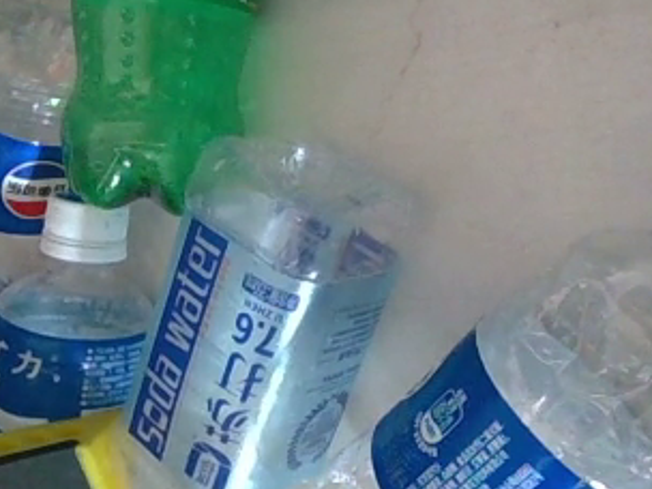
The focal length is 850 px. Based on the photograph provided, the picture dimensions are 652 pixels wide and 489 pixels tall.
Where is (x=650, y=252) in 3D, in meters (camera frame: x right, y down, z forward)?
(0.069, 0.001, 0.184)

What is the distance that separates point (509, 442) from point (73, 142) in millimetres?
165

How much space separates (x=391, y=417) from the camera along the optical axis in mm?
218

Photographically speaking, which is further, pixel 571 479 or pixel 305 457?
pixel 305 457

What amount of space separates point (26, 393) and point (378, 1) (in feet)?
0.58

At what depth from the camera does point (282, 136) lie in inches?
11.38

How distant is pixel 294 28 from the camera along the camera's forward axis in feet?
0.92

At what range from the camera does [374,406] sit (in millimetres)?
273

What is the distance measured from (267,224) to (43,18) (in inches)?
5.23

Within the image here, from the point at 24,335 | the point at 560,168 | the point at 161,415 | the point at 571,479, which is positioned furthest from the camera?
the point at 24,335

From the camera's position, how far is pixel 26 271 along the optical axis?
1.104 feet

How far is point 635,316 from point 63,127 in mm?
186

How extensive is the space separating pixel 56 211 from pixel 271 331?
112 millimetres

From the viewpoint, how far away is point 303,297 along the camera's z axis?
0.738 feet

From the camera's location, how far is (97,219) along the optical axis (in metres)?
0.29

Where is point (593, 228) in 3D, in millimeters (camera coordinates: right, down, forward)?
(70, -5, 227)

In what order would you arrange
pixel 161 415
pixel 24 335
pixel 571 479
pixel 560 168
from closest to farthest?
pixel 571 479 < pixel 560 168 < pixel 161 415 < pixel 24 335

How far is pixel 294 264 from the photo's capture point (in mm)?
224

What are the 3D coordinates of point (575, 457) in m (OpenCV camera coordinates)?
(0.051, 0.044, 0.180)

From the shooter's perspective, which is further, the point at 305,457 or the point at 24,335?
the point at 24,335

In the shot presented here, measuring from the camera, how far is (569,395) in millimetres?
180

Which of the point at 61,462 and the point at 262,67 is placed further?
the point at 262,67
